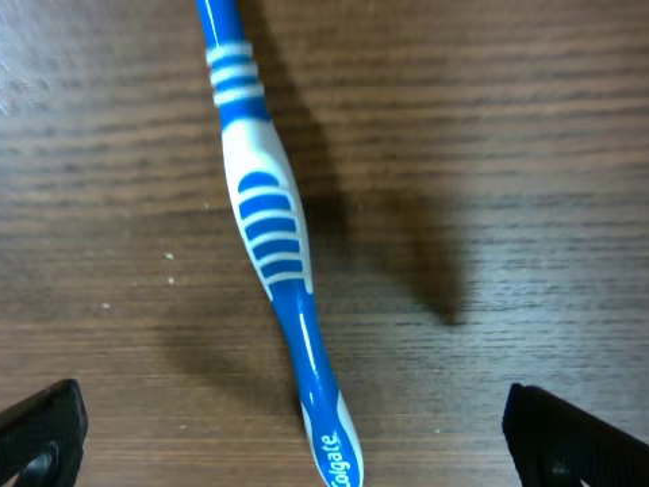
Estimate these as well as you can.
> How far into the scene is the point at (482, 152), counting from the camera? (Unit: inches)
It's about 3.5 in away.
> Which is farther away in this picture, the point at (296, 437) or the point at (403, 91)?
Looks like the point at (296, 437).
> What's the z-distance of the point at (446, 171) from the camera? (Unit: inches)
Depth: 3.6 in.
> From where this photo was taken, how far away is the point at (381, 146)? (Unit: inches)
About 3.5 in.
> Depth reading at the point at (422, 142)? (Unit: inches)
Somewhere near 3.5 in.
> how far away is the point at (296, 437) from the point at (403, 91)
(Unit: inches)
That's roughly 3.8 in.
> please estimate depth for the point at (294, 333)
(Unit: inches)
The point at (294, 333) sits about 3.8 in away.
